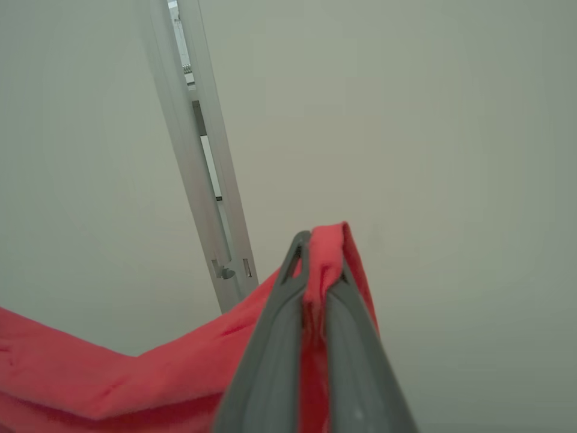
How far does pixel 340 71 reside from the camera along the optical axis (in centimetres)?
37.1

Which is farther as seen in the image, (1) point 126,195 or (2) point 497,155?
(1) point 126,195

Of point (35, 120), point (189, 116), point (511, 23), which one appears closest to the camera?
point (511, 23)

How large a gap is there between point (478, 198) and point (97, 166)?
0.569 metres

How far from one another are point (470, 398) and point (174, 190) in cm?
60.8

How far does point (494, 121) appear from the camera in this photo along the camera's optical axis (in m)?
0.356

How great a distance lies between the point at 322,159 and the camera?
1.352 ft

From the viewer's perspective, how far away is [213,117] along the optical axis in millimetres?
421

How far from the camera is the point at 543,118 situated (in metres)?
0.344

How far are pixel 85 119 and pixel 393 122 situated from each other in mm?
452

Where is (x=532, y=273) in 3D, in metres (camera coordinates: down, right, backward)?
(0.083, 0.351, -0.408)

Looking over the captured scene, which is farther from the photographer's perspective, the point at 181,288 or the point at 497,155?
the point at 181,288

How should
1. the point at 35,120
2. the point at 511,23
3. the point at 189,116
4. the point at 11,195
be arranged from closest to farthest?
the point at 511,23, the point at 189,116, the point at 35,120, the point at 11,195

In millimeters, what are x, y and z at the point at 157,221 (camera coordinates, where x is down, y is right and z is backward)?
(8, -213, -494)

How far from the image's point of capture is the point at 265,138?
417 mm

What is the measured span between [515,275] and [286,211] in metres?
0.348

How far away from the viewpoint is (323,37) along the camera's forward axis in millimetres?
362

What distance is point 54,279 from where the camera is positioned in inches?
22.82

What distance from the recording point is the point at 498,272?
1.364 feet

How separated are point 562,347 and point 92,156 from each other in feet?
2.627

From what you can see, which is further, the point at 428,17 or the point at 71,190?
the point at 71,190

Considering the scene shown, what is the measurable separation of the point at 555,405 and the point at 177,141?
0.755 meters

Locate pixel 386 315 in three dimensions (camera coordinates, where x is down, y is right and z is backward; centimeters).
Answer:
(15.9, 15.6, -47.3)
